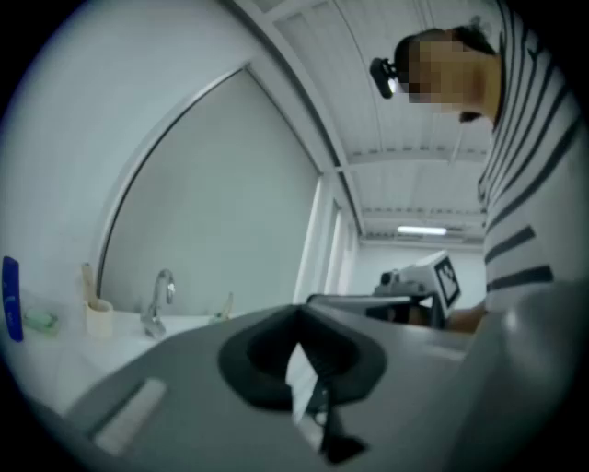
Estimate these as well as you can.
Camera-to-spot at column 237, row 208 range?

81.9cm

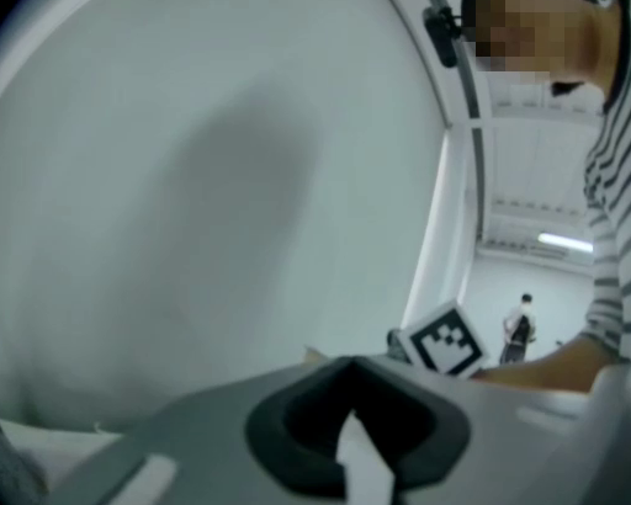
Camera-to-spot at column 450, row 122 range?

110.6cm

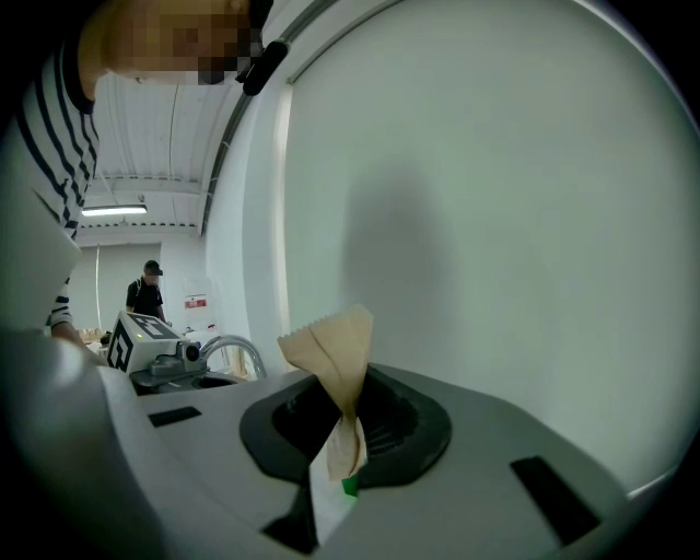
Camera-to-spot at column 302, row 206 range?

53.5cm

